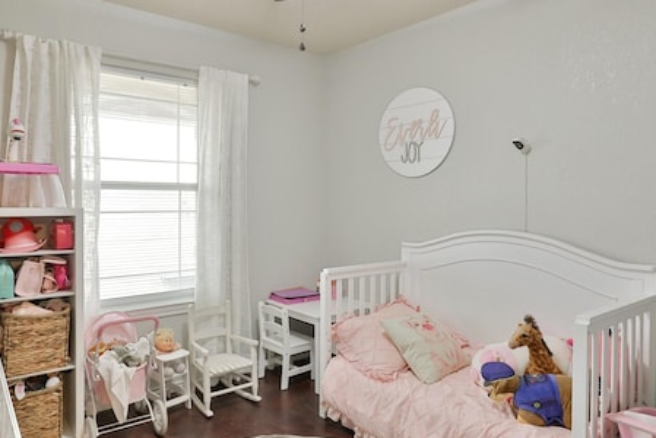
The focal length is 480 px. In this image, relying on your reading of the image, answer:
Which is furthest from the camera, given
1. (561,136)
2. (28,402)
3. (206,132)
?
(206,132)

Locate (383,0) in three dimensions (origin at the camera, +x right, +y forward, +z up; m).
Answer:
(0.33, 2.89, 1.32)

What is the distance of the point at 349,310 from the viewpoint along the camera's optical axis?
3010 millimetres

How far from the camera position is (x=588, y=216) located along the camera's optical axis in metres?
2.61

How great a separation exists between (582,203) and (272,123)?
2.12m

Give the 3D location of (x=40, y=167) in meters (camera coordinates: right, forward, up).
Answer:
(-1.48, 2.34, 0.27)

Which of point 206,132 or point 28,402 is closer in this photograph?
point 28,402

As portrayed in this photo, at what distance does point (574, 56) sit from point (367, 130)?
1.46 m

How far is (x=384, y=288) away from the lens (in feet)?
10.6

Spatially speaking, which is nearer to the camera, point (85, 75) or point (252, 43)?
point (85, 75)

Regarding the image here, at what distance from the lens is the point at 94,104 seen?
8.78 feet

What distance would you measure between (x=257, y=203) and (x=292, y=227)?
39 cm

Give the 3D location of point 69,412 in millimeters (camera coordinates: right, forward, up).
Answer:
(-1387, 2505, -1035)

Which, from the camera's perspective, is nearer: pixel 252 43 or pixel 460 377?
pixel 460 377

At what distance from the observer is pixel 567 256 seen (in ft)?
8.60

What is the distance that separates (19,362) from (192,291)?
1196mm

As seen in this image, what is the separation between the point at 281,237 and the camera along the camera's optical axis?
3.76 m

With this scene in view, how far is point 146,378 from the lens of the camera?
262cm

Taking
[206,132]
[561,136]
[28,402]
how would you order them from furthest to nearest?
[206,132] → [561,136] → [28,402]

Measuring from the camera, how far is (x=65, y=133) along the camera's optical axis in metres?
2.58

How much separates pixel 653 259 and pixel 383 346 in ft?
4.40

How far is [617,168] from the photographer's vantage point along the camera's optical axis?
8.22ft

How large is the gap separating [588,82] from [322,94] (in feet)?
6.56
